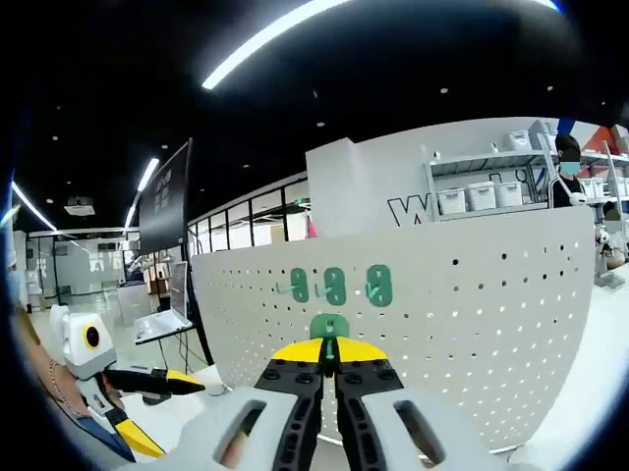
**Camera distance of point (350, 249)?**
approximately 220 millimeters

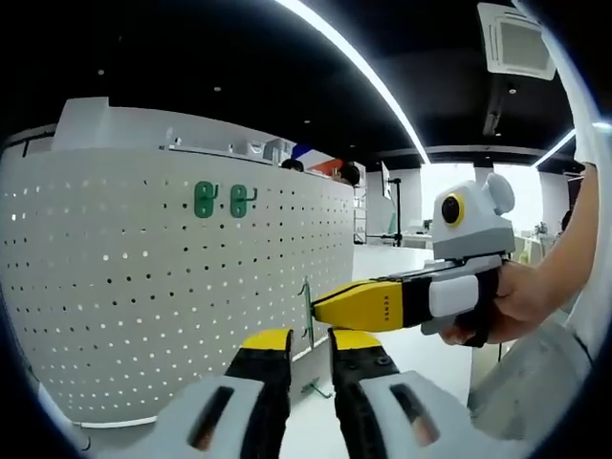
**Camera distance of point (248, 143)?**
approximately 2435 millimeters

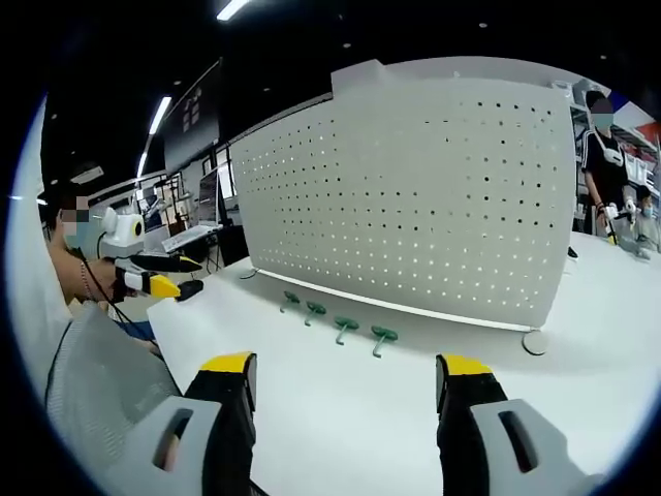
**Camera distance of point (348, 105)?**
approximately 290 millimeters

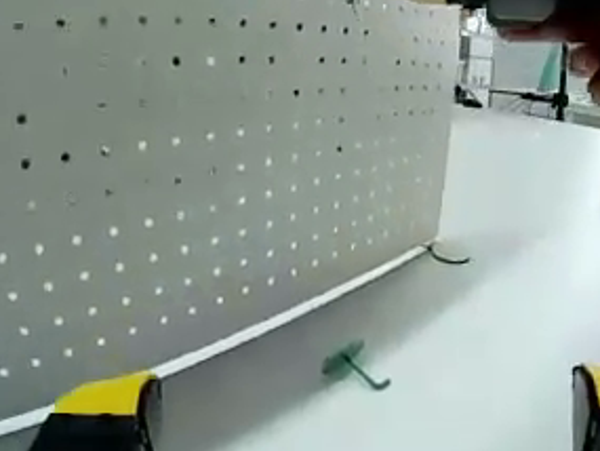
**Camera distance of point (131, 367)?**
approximately 311 millimeters

